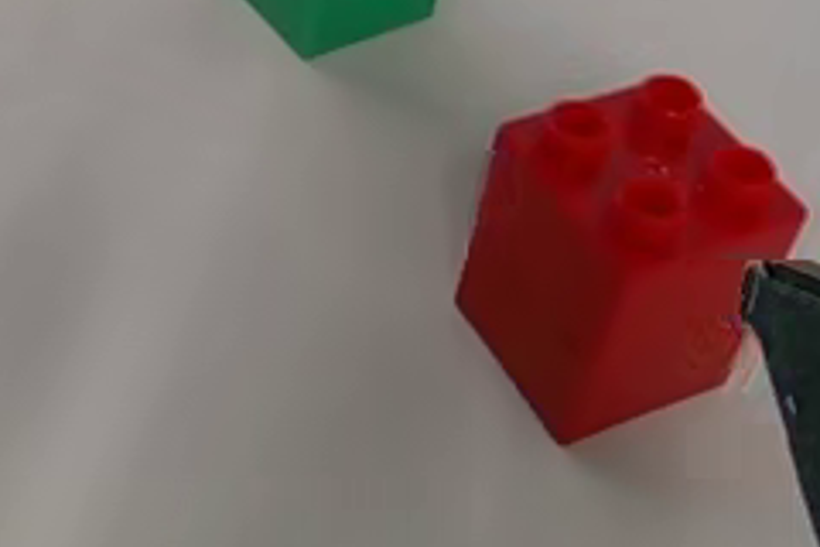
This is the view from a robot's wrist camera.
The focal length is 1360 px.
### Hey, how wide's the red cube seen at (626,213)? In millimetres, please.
About 49 mm across.

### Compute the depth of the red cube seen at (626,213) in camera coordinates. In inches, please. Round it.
7 in or so.

